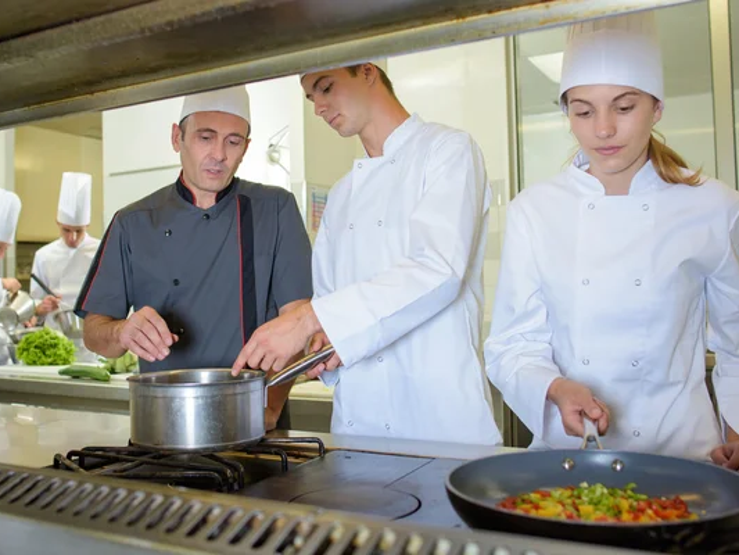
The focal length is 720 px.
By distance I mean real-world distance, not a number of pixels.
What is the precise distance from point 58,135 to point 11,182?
3.73ft

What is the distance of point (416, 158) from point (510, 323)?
43cm

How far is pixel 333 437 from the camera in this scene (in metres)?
1.31

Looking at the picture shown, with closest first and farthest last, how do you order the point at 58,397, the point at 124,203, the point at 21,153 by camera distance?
the point at 58,397
the point at 124,203
the point at 21,153

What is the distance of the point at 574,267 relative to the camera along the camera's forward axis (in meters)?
1.41

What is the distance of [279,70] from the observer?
929 mm

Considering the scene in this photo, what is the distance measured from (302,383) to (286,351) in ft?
5.21

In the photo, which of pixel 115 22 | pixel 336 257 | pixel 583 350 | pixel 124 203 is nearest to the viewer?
pixel 115 22

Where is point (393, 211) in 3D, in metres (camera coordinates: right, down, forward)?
(0.05, -0.15, 1.61)

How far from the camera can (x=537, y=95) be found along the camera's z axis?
139 inches

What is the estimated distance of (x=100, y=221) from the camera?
291 inches

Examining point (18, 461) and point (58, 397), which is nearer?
point (18, 461)

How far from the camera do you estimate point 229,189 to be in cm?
190

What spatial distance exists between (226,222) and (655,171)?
1035 mm

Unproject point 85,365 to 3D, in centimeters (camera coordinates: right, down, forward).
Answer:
(-123, 38, 307)

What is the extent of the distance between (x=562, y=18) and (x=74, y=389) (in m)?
2.67

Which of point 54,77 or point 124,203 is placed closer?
point 54,77

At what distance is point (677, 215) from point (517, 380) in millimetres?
436

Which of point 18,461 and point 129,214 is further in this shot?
point 129,214

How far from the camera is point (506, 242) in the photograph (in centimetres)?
151

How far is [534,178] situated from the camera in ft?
11.6

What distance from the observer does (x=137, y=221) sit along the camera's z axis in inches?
73.2

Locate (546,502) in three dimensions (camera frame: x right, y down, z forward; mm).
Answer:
(180, 229, 731)
